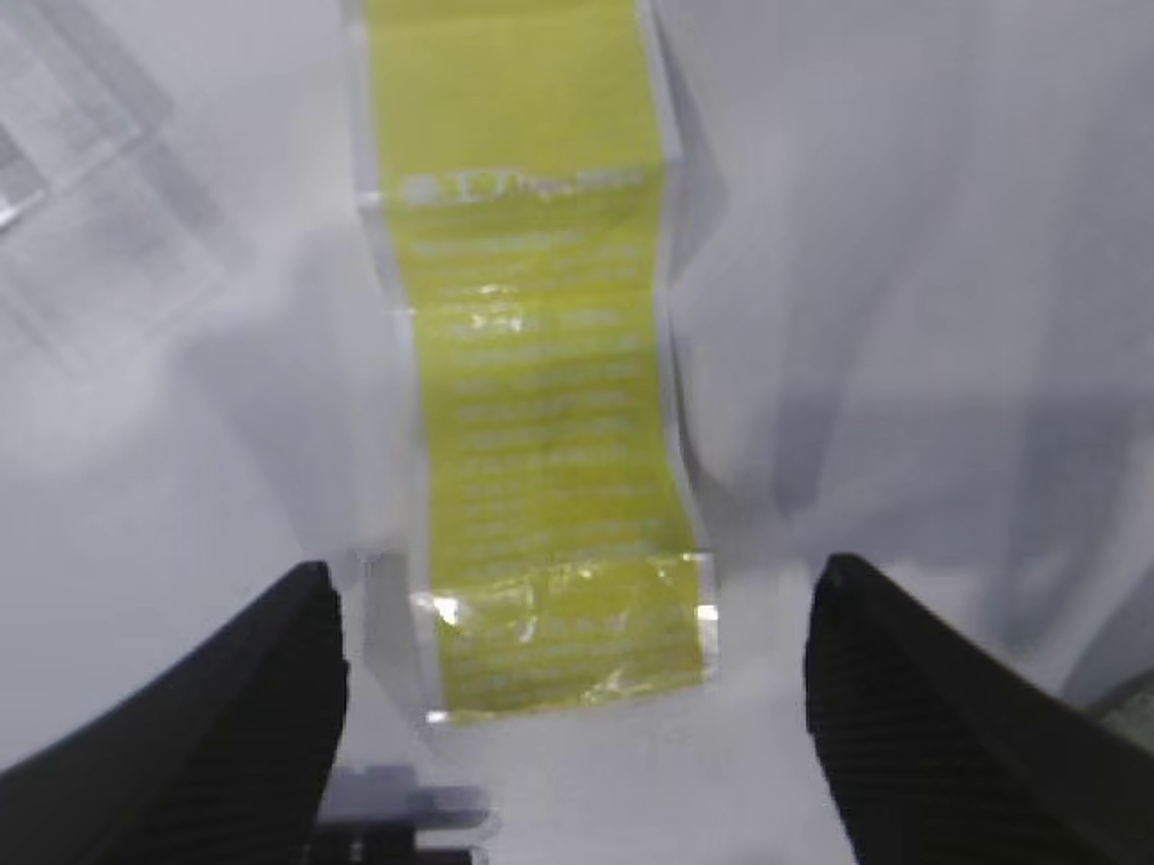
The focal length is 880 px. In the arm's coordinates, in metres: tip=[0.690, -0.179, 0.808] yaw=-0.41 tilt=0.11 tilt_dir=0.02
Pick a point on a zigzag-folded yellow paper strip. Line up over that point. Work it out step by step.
Zigzag-folded yellow paper strip: at (541, 417)
Spot straight below the gripper: (572, 584)
Gap right in the picture ~ -0.002 m
Gap up in the picture ~ 0.021 m
Picture right, in the arm's axes = (cos(yaw), sin(yaw)) = (cos(-0.41), sin(-0.41)) = (0.917, -0.399)
Picture up, in the arm's axes = (-sin(yaw), cos(yaw)) = (0.399, 0.917)
Move = gap right * picture right + gap up * picture up = -0.002 * (0.917, -0.399) + 0.021 * (0.399, 0.917) = (0.007, 0.020) m
Goal = tip + move = (0.690, -0.179) + (0.007, 0.020) = (0.697, -0.159) m
Distance to move = sqrt(0.007**2 + 0.020**2) = 0.021 m
Already lined up (within 0.02 m)? 0.021 >= 0.02, so no
